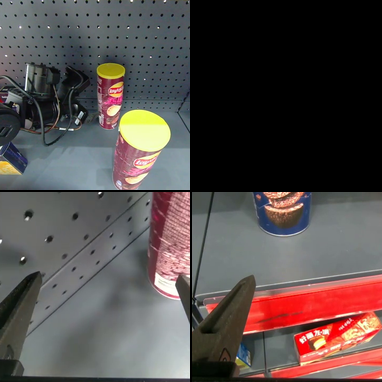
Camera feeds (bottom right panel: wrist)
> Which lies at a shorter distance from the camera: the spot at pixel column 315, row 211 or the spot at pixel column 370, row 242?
the spot at pixel column 370, row 242
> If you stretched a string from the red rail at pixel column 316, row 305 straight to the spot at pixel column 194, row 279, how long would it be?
0.125 m
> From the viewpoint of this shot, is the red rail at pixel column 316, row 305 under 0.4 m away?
yep
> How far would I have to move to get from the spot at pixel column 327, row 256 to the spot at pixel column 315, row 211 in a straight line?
0.085 m
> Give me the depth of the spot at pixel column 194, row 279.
0.185 m
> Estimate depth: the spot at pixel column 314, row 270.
0.178 m
